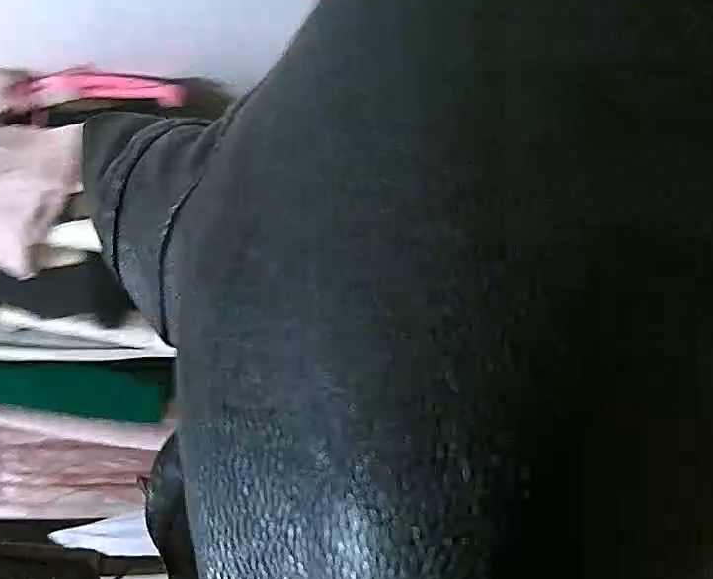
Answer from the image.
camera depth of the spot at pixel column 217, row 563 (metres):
0.07
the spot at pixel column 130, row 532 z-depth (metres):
2.05
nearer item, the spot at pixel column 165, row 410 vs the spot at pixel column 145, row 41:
spot at pixel column 145, row 41
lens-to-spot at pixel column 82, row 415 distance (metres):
1.73
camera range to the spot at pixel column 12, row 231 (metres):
1.57
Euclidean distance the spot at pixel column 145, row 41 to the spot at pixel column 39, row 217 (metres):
0.57
